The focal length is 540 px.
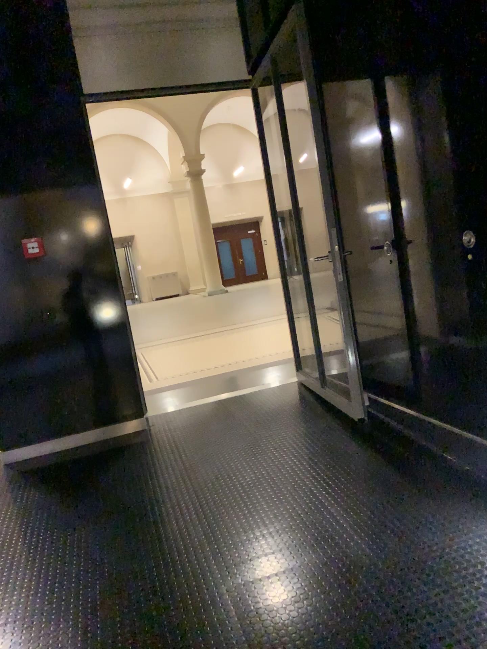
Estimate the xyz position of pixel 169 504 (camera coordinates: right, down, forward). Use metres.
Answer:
(-0.38, 0.98, 2.83)

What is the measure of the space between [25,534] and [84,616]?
0.82m

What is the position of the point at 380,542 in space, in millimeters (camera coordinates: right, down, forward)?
(577, 941, 2254)

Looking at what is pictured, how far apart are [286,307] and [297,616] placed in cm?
297

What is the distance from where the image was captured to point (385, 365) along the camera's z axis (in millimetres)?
3334

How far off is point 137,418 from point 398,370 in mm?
1912

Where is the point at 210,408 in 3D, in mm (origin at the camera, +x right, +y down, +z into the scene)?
(-253, 723, 4297)

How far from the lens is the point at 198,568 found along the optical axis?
2.28 m

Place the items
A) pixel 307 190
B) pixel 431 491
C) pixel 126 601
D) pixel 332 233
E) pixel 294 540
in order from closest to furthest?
pixel 126 601 < pixel 294 540 < pixel 431 491 < pixel 332 233 < pixel 307 190

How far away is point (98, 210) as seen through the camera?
12.7 feet

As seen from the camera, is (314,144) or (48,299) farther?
(48,299)

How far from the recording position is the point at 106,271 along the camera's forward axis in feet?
12.9

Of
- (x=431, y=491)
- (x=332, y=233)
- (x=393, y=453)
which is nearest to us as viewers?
(x=431, y=491)

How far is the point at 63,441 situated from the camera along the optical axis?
3.82 m

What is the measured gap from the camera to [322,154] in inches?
125

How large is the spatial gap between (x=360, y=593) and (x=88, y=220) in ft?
9.67

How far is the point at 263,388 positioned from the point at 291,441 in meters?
1.28

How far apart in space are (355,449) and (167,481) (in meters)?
1.11

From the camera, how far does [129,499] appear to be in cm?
300

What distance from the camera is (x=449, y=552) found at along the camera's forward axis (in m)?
2.13

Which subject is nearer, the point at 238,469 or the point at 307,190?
the point at 238,469

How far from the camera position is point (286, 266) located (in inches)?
176

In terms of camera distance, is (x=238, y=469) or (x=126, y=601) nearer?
(x=126, y=601)
